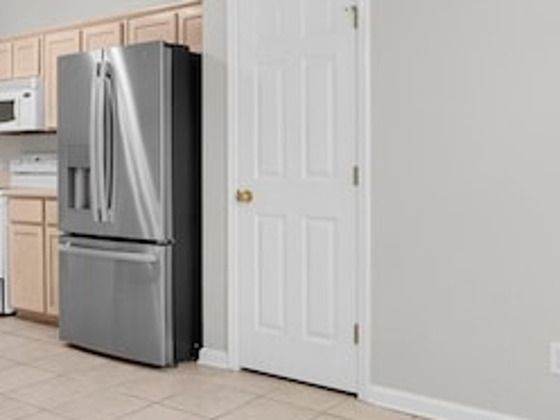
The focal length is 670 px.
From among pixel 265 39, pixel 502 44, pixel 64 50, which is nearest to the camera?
pixel 502 44

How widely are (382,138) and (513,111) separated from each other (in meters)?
0.62

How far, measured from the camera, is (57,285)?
464cm

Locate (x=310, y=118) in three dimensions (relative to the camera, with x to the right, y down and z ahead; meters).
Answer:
(0.16, -0.48, 3.41)

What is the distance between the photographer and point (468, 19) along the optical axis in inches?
112

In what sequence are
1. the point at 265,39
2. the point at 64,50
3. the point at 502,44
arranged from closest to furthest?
the point at 502,44
the point at 265,39
the point at 64,50

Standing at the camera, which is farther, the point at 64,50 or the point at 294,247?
the point at 64,50

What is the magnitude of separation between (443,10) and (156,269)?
2045 mm

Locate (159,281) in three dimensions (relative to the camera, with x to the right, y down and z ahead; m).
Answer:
(-0.67, 0.38, 3.76)

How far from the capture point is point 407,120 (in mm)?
3069

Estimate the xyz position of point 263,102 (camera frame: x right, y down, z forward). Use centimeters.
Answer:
(-9, -58, 356)

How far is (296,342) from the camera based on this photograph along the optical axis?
11.7 ft

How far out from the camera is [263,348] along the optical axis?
369 cm

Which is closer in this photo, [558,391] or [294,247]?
[558,391]

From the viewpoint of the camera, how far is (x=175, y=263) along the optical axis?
12.5 ft

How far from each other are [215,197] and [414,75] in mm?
1353

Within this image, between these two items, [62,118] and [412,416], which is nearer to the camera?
[412,416]

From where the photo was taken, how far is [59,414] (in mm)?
3148

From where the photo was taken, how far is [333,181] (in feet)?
11.0

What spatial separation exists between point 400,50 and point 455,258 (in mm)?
976

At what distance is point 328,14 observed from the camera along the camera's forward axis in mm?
3279

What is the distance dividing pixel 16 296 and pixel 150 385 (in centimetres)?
190

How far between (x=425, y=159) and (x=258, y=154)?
97 cm
